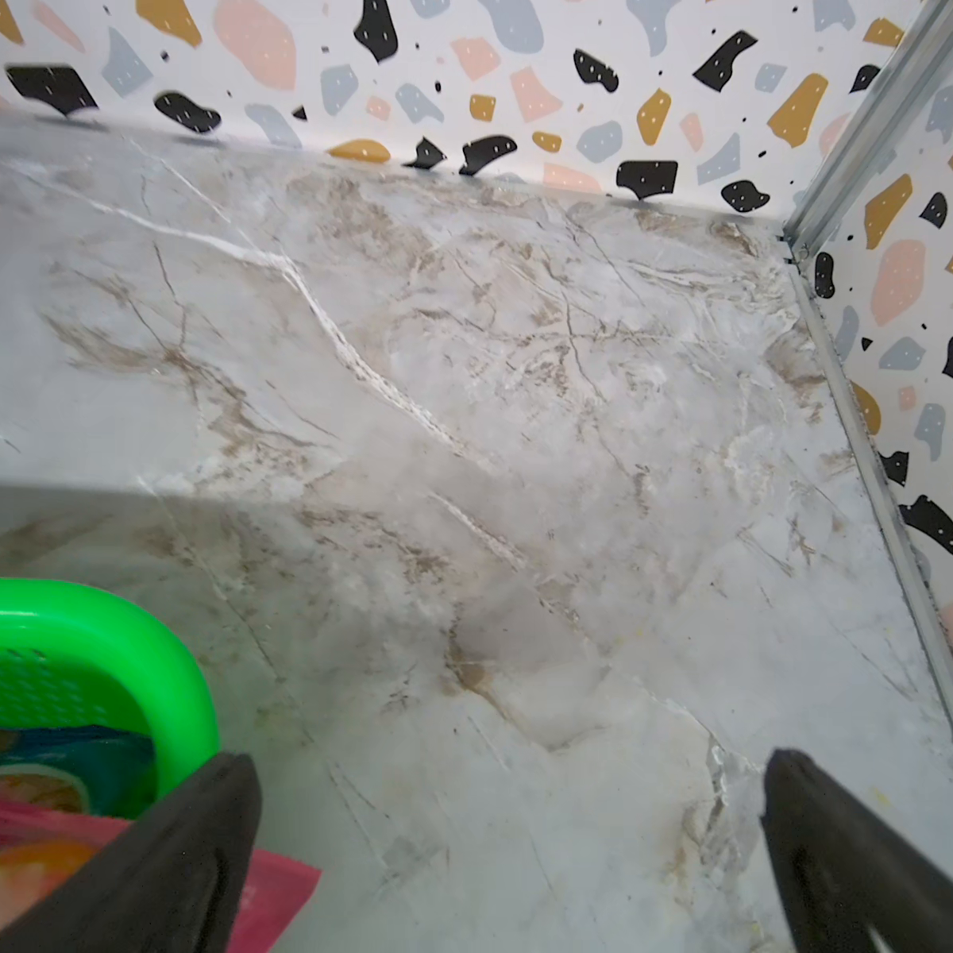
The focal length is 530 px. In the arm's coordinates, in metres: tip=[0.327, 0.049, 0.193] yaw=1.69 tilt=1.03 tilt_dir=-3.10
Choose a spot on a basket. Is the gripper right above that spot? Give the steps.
Basket: at (8, 601)
Spot straight below the gripper: (459, 812)
Offset right in the picture ≈ -0.152 m
Offset up in the picture ≈ 0.048 m
Picture right, in the arm's axes = (cos(yaw), sin(yaw)) = (cos(1.69), sin(1.69)) = (-0.119, 0.993)
Picture up, in the arm's axes = (-sin(yaw), cos(yaw)) = (-0.993, -0.119)
Move = offset right × picture right + offset up × picture up = -0.152 × (-0.119, 0.993) + 0.048 × (-0.993, -0.119) = (-0.030, -0.157) m
Target = tip + move = (0.327, 0.049) + (-0.030, -0.157) = (0.297, -0.108) m
Length of the move = √((-0.030)² + (-0.157)²) = 0.160 m
Lined up (within 0.02 m)? 0.160 ≥ 0.02, so no
